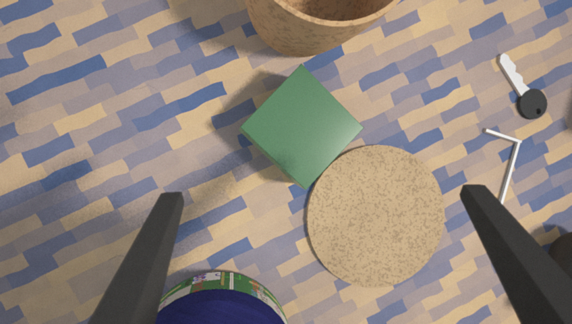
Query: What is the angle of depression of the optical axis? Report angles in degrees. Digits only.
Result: 81
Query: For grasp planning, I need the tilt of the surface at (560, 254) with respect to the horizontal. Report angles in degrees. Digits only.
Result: 89
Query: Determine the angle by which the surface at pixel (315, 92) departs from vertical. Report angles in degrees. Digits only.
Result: 90
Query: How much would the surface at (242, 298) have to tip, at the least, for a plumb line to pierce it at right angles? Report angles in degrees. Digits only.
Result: 45
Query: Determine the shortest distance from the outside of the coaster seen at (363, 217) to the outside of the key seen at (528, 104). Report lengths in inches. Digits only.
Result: 2.9
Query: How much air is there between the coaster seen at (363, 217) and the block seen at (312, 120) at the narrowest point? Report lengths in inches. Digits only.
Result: 0.3
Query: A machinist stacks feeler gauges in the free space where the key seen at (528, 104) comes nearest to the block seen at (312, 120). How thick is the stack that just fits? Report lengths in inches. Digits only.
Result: 4.4
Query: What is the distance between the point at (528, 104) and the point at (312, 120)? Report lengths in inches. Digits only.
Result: 6.1
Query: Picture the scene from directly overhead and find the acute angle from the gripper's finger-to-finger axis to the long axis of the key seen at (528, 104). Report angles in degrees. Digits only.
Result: 64
